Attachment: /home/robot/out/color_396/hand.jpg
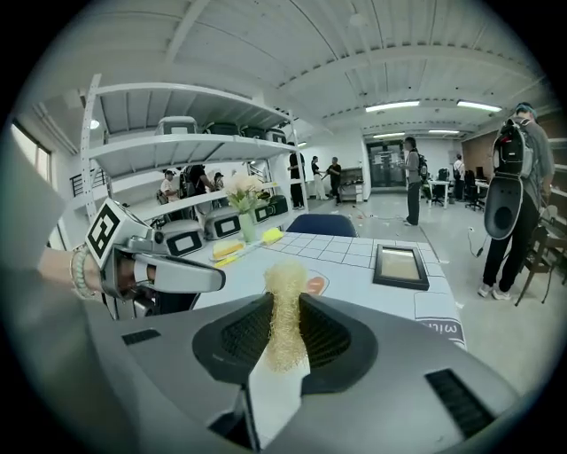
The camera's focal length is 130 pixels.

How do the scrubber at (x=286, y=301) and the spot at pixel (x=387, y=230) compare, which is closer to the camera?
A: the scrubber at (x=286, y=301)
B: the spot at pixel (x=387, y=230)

A

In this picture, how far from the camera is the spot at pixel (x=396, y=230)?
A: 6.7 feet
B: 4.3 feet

A

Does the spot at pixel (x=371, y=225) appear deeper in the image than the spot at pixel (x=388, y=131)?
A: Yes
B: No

B

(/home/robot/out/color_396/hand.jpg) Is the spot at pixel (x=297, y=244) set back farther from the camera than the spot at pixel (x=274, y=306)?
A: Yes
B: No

A

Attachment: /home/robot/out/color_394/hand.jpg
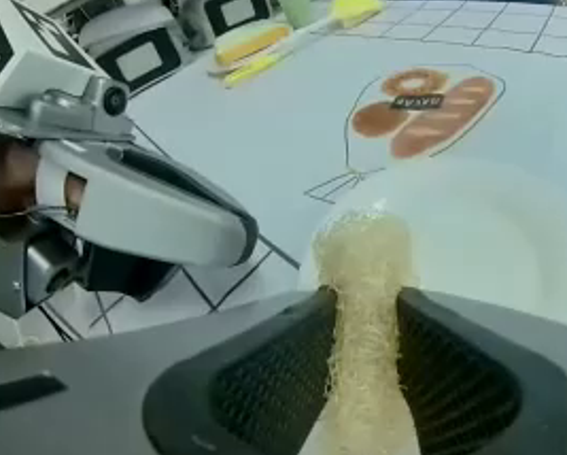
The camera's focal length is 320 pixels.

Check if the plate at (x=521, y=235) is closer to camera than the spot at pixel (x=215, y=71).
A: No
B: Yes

B

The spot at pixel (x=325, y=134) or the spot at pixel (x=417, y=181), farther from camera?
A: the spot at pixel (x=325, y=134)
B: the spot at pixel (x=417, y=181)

A

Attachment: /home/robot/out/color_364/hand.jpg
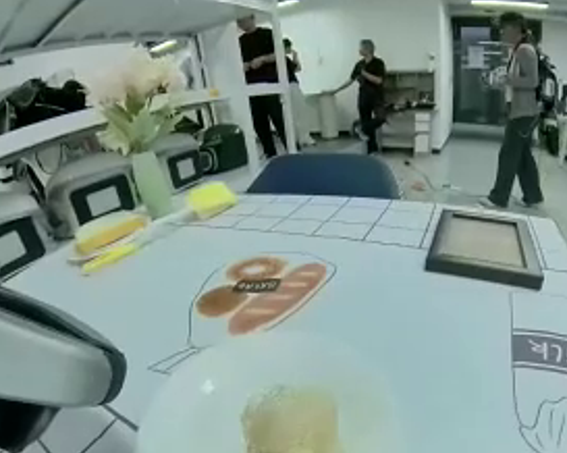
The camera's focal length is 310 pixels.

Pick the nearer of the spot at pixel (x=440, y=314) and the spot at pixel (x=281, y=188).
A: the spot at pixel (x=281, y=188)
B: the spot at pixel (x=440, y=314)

B

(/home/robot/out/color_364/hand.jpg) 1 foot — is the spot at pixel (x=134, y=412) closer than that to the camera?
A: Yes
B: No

A

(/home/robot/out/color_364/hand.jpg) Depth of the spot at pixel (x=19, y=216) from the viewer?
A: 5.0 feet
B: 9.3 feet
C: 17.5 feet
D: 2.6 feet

D

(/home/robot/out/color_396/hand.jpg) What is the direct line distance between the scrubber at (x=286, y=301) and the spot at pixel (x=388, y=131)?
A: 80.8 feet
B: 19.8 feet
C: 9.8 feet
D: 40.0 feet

B

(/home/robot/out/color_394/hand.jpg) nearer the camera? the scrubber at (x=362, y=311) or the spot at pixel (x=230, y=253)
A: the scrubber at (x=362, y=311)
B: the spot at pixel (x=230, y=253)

A

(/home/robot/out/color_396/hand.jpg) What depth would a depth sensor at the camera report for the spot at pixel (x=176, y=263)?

0.4 feet

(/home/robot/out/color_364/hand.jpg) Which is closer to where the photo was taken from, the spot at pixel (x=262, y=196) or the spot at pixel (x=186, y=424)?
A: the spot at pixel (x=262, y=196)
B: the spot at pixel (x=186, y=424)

B

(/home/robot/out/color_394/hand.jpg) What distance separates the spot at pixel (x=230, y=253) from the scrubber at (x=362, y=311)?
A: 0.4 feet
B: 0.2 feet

B

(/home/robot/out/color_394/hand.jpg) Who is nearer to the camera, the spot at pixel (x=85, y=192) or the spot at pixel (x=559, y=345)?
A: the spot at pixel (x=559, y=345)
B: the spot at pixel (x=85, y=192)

A

